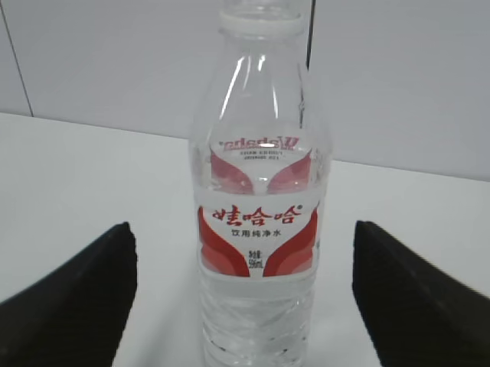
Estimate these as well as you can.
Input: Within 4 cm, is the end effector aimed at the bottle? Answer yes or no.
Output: yes
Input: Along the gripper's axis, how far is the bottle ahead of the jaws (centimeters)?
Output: 3.9
